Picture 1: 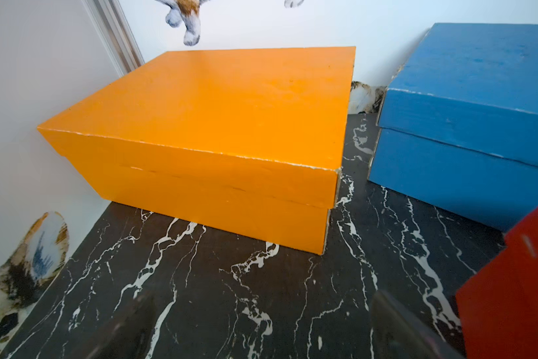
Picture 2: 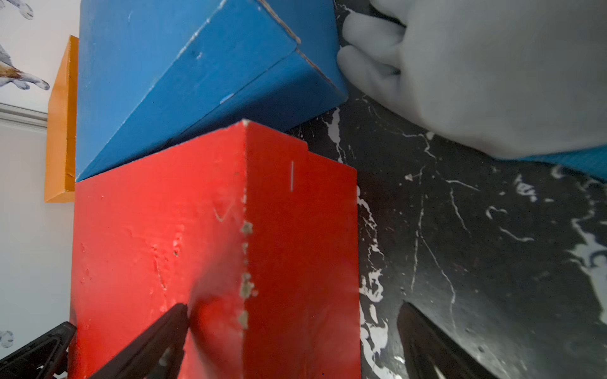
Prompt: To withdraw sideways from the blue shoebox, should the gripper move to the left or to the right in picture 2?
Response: right

